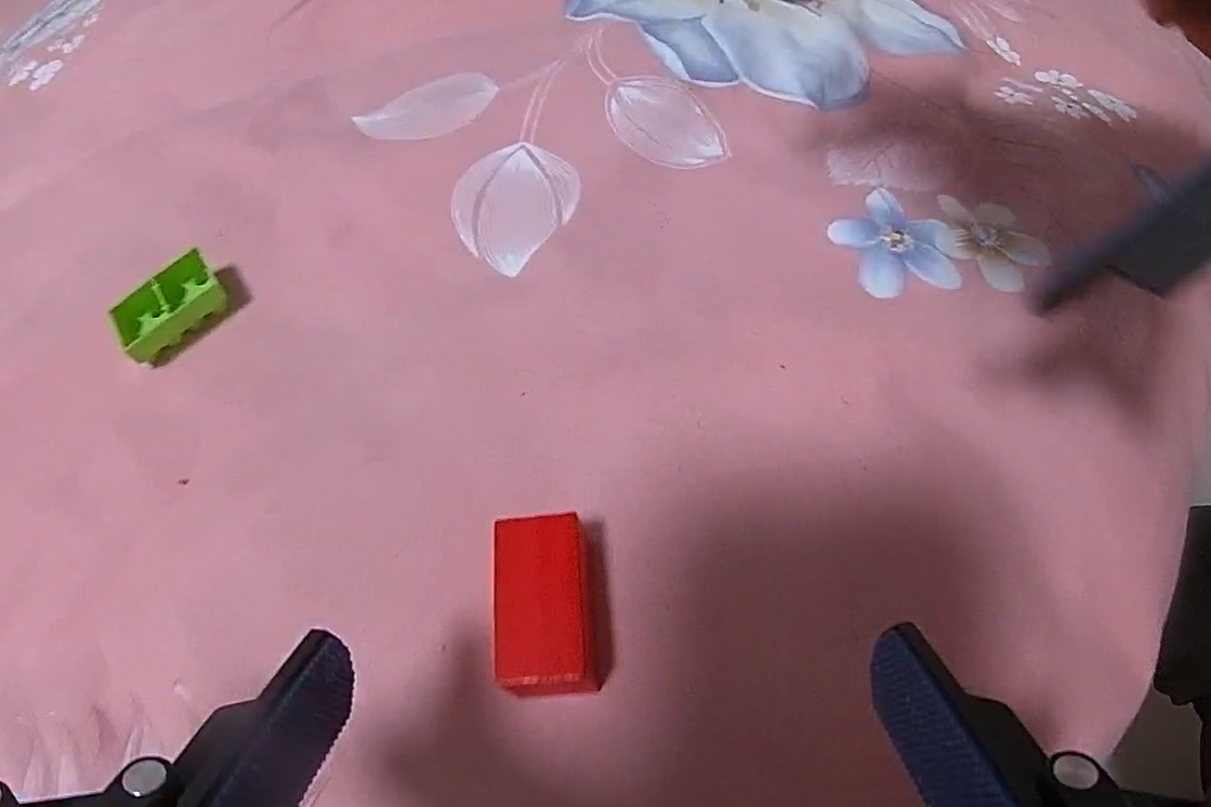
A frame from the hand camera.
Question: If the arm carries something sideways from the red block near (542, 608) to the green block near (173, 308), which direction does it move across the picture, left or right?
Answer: left

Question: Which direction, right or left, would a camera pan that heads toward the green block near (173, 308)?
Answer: left

